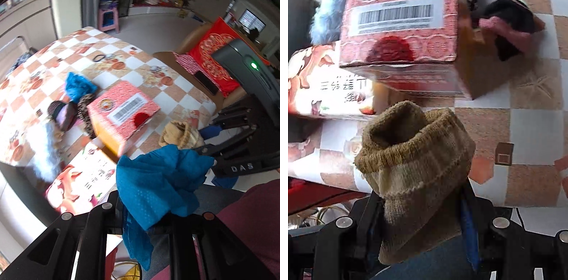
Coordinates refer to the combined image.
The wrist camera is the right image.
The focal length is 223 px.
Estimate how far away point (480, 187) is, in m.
0.242
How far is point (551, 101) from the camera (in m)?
0.229
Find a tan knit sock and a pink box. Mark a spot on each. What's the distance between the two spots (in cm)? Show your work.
Tan knit sock: at (417, 165), depth ≈ 8.6 cm
Pink box: at (402, 21), depth ≈ 12.1 cm
Offset across the image ≈ 7.7 cm
Depth offset = 12.1 − 8.6 = 3.5 cm
Straight-line distance = √(offset across the image² + depth offset²) = √(7.7² + 3.5²) = 8.5 cm
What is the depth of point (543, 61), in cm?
23.3
